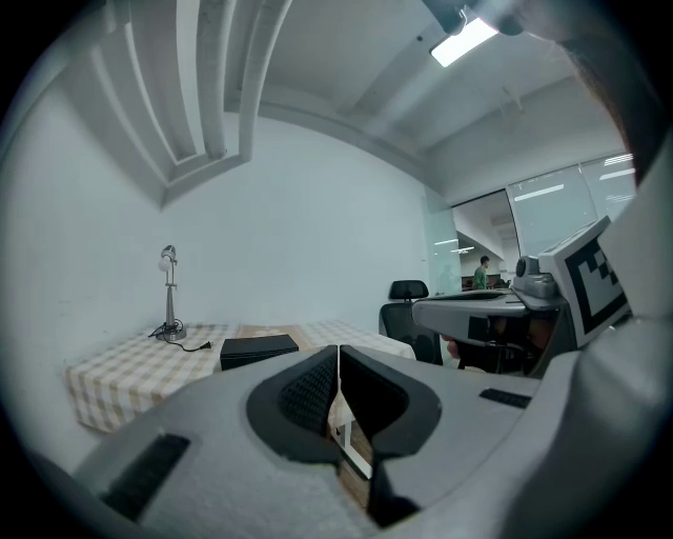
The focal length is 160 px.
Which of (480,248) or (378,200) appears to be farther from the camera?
(480,248)

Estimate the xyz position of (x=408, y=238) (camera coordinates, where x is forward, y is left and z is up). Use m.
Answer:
(1.590, -0.773, 0.317)

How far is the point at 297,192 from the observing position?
106.7cm

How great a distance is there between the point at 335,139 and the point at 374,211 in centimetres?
81.3

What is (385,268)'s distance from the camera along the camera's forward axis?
4.530 feet

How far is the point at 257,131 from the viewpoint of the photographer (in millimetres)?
951

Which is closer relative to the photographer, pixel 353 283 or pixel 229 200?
pixel 229 200

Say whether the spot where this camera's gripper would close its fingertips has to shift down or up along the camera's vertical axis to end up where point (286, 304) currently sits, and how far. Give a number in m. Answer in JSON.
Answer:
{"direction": "down", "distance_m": 0.179}

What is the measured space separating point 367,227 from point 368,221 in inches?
2.53

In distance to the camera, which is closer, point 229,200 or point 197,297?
point 197,297

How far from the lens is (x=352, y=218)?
1270mm

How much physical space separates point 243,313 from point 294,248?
1.690 ft

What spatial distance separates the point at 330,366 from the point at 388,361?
3.7 cm

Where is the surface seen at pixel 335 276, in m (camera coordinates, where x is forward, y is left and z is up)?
(1.146, 0.001, -0.060)

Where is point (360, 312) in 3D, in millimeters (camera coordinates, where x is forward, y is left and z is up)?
(1215, -189, -347)

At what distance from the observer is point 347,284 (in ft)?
3.892

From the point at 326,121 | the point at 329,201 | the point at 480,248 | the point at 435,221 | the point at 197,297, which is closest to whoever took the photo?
the point at 197,297

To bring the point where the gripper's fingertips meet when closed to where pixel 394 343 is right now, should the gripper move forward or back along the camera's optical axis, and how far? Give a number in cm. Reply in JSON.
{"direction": "forward", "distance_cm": 52.6}

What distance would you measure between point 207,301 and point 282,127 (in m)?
1.448

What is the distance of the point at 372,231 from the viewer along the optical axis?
1355 mm

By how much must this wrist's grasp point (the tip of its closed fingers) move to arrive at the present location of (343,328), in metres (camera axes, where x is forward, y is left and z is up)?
(0.777, -0.034, -0.301)

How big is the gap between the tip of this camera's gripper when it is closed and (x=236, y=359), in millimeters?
363

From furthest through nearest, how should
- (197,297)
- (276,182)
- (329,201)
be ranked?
(329,201) → (276,182) → (197,297)

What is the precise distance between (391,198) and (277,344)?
1.658m

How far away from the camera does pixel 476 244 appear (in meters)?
3.469

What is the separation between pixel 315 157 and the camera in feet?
3.838

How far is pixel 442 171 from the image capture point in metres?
2.145
